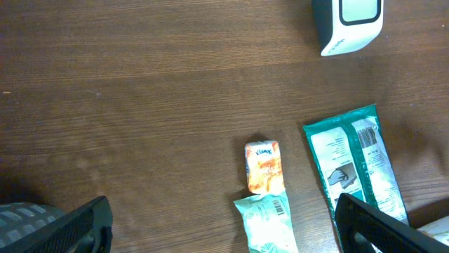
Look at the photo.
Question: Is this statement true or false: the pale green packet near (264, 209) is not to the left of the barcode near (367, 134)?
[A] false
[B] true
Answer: A

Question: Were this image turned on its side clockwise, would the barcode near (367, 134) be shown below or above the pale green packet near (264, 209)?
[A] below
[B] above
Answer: A

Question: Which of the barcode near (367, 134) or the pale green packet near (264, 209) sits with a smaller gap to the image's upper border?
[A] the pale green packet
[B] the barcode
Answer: B

